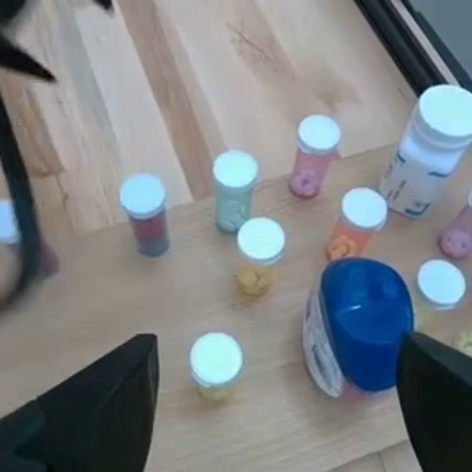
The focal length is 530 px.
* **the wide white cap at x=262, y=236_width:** 25mm
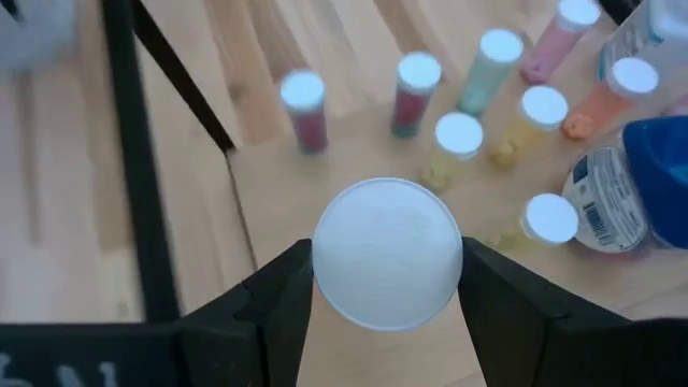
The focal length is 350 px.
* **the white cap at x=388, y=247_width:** 42mm
